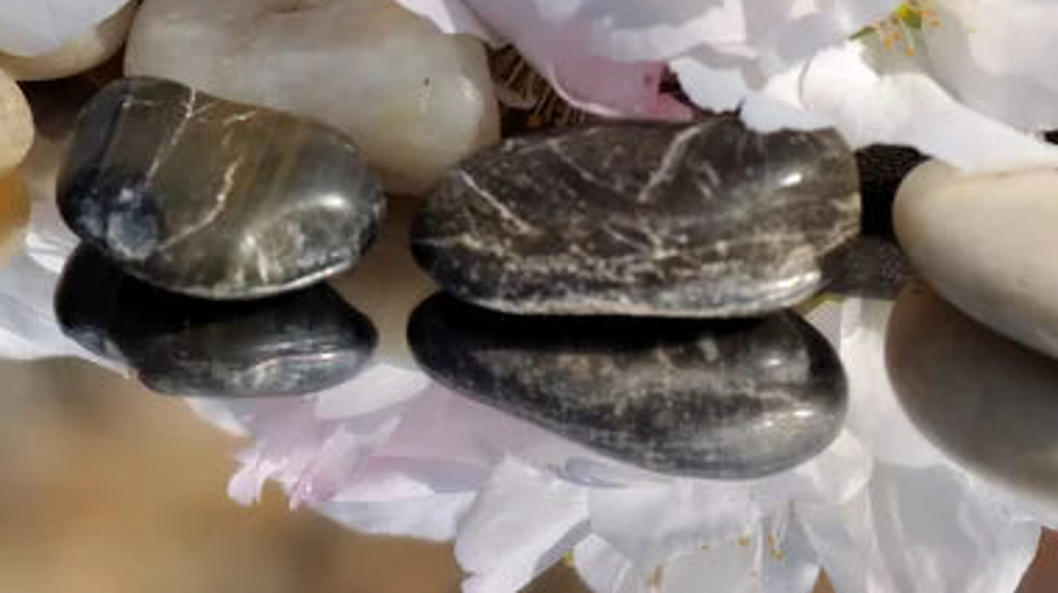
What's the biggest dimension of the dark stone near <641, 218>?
approximately 0.032 m
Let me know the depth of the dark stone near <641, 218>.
approximately 0.263 m
